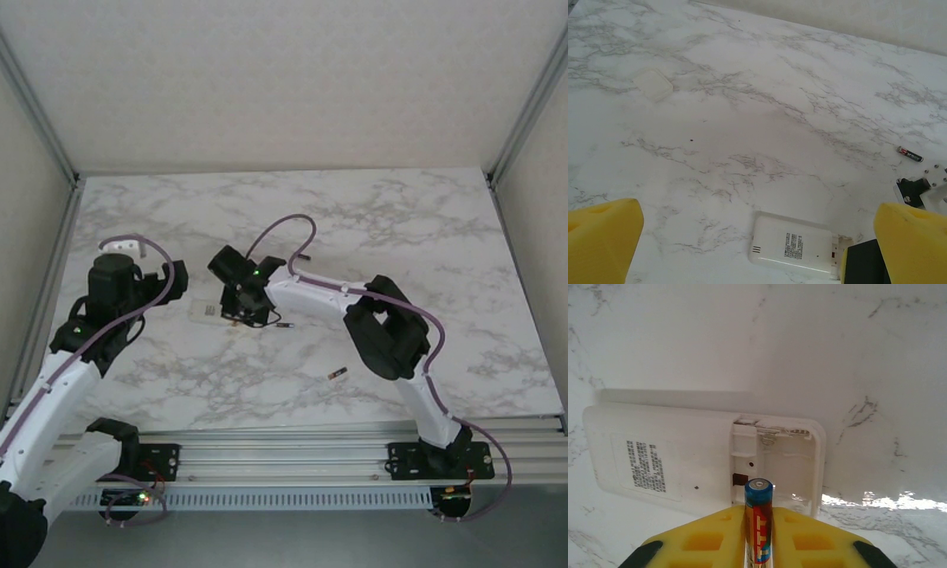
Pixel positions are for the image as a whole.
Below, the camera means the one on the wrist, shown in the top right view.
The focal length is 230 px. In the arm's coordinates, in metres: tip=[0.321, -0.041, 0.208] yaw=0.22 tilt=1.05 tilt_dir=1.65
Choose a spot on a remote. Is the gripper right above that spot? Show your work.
Remote: pixel (793, 243)
Going straight down, the gripper lands at: (720, 250)
Error right in the picture ≈ 0.082 m
Error up in the picture ≈ 0.008 m
Picture right, in the arm's axes = (cos(yaw), sin(yaw)) = (cos(0.22), sin(0.22)) = (0.976, 0.218)
Picture up, in the arm's axes = (-sin(yaw), cos(yaw)) = (-0.218, 0.976)
Move = error right * picture right + error up * picture up = 0.082 * (0.976, 0.218) + 0.008 * (-0.218, 0.976) = (0.078, 0.026) m
Goal = tip + move = (0.321, -0.041) + (0.078, 0.026) = (0.399, -0.015) m
Distance to move = sqrt(0.078^2 + 0.026^2) = 0.082 m
Lined up (within 0.02 m)? 0.082 >= 0.02, so no
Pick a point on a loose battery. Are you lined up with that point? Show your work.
Loose battery: pixel (910, 153)
Going straight down, the gripper lands at: (720, 250)
Error right in the picture ≈ 0.297 m
Error up in the picture ≈ 0.150 m
Picture right, in the arm's axes = (cos(yaw), sin(yaw)) = (cos(0.22), sin(0.22)) = (0.976, 0.218)
Picture up, in the arm's axes = (-sin(yaw), cos(yaw)) = (-0.218, 0.976)
Move = error right * picture right + error up * picture up = 0.297 * (0.976, 0.218) + 0.150 * (-0.218, 0.976) = (0.257, 0.211) m
Goal = tip + move = (0.321, -0.041) + (0.257, 0.211) = (0.578, 0.170) m
Distance to move = sqrt(0.257^2 + 0.211^2) = 0.333 m
Lined up (within 0.02 m)? 0.333 >= 0.02, so no
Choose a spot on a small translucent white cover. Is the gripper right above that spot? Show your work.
Small translucent white cover: pixel (655, 84)
Going straight down, the gripper lands at: (720, 250)
Error right in the picture ≈ -0.118 m
Error up in the picture ≈ 0.223 m
Picture right, in the arm's axes = (cos(yaw), sin(yaw)) = (cos(0.22), sin(0.22)) = (0.976, 0.218)
Picture up, in the arm's axes = (-sin(yaw), cos(yaw)) = (-0.218, 0.976)
Move = error right * picture right + error up * picture up = -0.118 * (0.976, 0.218) + 0.223 * (-0.218, 0.976) = (-0.164, 0.192) m
Goal = tip + move = (0.321, -0.041) + (-0.164, 0.192) = (0.157, 0.151) m
Distance to move = sqrt((-0.164)^2 + 0.192^2) = 0.253 m
Lined up (within 0.02 m)? 0.253 >= 0.02, so no
